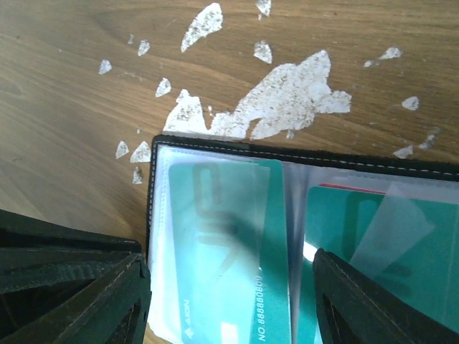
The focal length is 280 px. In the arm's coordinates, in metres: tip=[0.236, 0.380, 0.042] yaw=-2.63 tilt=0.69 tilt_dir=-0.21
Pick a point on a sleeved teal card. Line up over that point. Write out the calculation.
Sleeved teal card: pixel (229, 236)
Spot straight below the gripper: (257, 254)
Offset right in the picture ~ -0.012 m
Offset up in the picture ~ 0.005 m
Picture right, in the arm's axes = (cos(yaw), sin(yaw)) = (cos(-2.63), sin(-2.63)) = (-0.872, -0.490)
Picture up, in the arm's axes = (-sin(yaw), cos(yaw)) = (0.490, -0.872)
Move = offset right * picture right + offset up * picture up = -0.012 * (-0.872, -0.490) + 0.005 * (0.490, -0.872) = (0.013, 0.002) m
Goal = tip + move = (0.236, 0.380) + (0.013, 0.002) = (0.249, 0.382) m
Distance to move = sqrt(0.013**2 + 0.002**2) = 0.013 m
Lined up before moving (within 0.02 m)? 0.013 < 0.02, so yes
